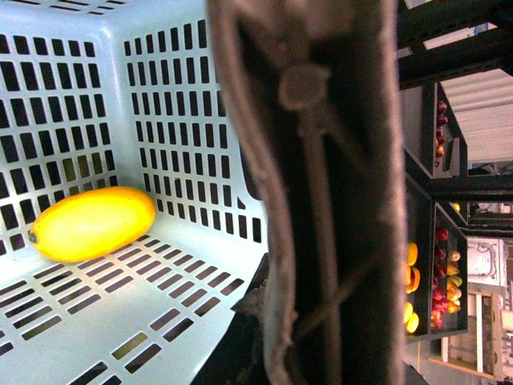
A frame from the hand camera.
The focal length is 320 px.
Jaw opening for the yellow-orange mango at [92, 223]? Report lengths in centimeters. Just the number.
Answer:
6
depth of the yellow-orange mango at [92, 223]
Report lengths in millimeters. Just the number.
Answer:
273
